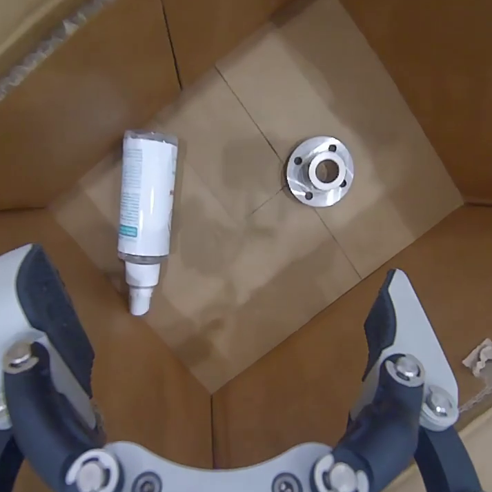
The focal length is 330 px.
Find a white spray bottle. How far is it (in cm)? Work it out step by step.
Pixel: (145, 203)
Edges: (141, 315), (151, 132)
Span in pixels = sqrt((151 - 141)^2 + (315 - 132)^2) = 183 px
Physical span ≈ 14.1 cm
Depth = focal length * physical span / span in pixels = 330 * 14.1 / 183 = 25.4 cm
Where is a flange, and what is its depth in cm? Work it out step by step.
Pixel: (321, 172)
Edges: (319, 136), (319, 208)
Span in pixels = 208 - 136 = 72 px
Physical span ≈ 5.7 cm
Depth = focal length * physical span / span in pixels = 330 * 5.7 / 72 = 26.1 cm
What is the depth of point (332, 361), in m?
0.230
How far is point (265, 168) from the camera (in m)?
0.275
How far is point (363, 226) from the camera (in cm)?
28.5
